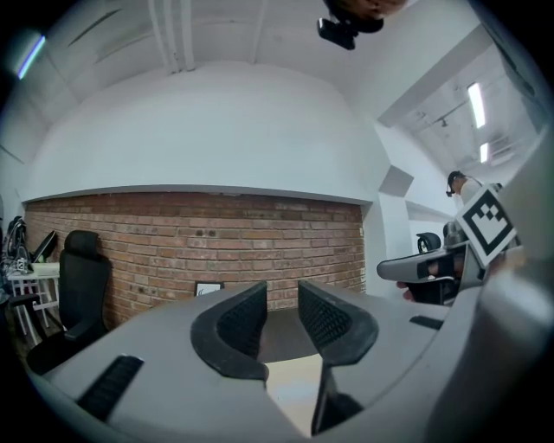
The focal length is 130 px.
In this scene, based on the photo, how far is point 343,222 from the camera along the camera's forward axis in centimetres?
87.6

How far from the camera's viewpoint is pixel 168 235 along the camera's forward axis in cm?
59.0

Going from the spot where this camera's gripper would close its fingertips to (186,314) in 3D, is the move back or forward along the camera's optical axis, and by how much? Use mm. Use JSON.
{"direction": "back", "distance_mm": 58}

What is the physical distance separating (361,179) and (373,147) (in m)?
0.276

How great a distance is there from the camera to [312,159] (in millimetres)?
744

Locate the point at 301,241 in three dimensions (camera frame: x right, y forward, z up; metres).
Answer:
(0.135, 0.773, -0.130)

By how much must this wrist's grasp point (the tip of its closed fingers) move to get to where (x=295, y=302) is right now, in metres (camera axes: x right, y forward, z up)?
(0.087, 0.580, -0.431)

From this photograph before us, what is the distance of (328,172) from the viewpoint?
0.754m

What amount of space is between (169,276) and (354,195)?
1.203 meters

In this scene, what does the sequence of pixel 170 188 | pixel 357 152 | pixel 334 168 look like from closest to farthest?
pixel 170 188
pixel 334 168
pixel 357 152

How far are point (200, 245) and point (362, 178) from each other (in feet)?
3.722

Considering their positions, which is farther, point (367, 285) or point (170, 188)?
point (367, 285)

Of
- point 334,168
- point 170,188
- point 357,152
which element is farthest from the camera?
point 357,152

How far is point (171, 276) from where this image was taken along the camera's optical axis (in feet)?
1.814

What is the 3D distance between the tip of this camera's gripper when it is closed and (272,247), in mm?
624

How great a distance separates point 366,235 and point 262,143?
3.157 ft

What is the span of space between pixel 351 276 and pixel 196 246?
1.013 meters

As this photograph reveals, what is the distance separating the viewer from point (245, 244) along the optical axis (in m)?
0.691

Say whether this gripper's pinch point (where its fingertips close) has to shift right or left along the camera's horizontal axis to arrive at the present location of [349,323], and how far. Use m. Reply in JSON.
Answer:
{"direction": "right", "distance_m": 0.027}

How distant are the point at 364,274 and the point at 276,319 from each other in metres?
0.728

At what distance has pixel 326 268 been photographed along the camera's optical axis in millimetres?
780

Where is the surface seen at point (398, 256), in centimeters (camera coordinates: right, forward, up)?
(84.2, 71.2, -25.7)

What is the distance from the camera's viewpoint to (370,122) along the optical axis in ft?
2.454

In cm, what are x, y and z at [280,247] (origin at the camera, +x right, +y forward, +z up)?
(0.9, 73.6, -15.9)

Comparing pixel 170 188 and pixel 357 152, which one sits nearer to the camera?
pixel 170 188

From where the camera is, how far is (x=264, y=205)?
0.759m

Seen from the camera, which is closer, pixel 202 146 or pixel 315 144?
pixel 202 146
